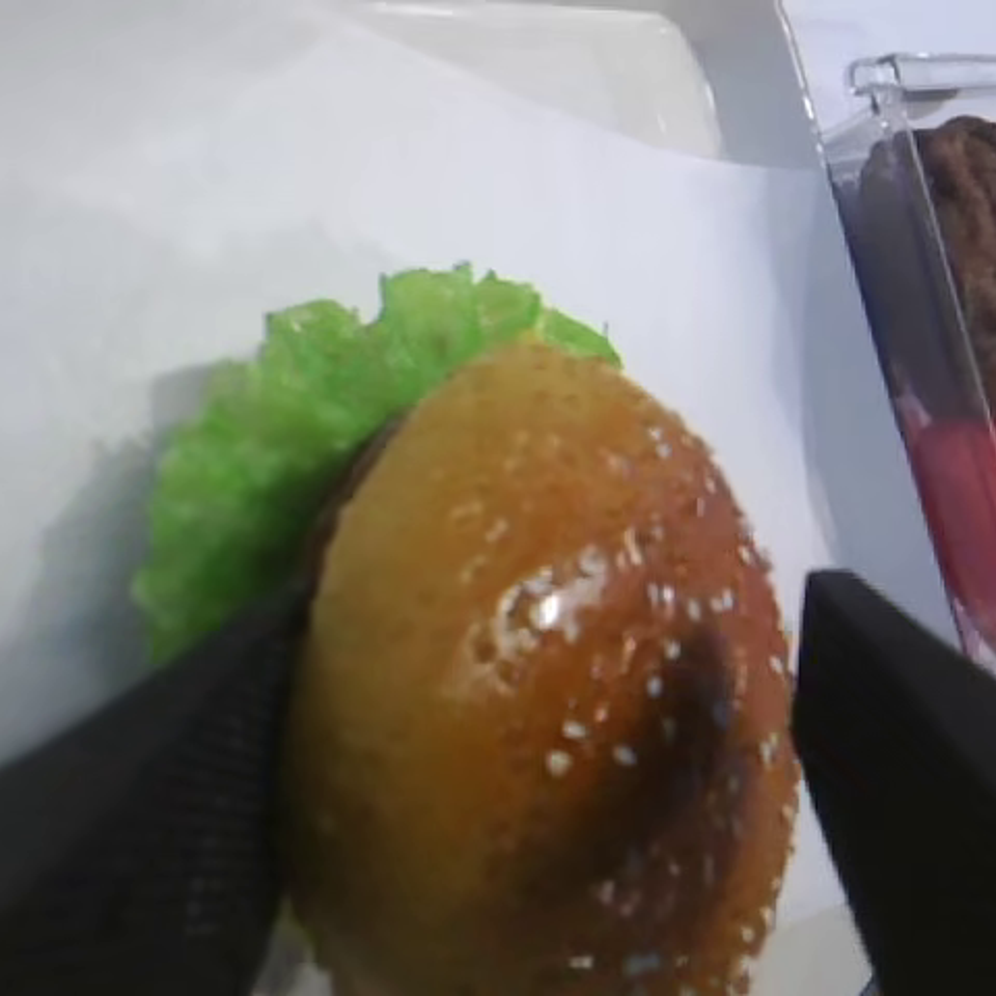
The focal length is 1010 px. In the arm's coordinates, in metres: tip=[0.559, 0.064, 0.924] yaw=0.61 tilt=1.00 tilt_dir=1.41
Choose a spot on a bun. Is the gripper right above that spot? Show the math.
Bun: pixel (552, 708)
Where the gripper would land: (563, 684)
Gap right in the image ≈ -0.019 m
Gap up in the image ≈ -0.003 m
Image right, in the arm's axes = (cos(yaw), sin(yaw)) = (cos(0.61), sin(0.61)) = (0.820, 0.573)
Image up, in the arm's axes = (-sin(yaw), cos(yaw)) = (-0.573, 0.820)
Move = gap right · image right + gap up · image up = -0.019 · (0.820, 0.573) + (-0.003) · (-0.573, 0.820) = (-0.014, -0.013) m
Goal = tip + move = (0.559, 0.064) + (-0.014, -0.013) = (0.545, 0.051) m
Length of the move = √((-0.014)² + (-0.013)²) = 0.019 m
Lined up (within 0.02 m)? 0.019 < 0.02, so yes
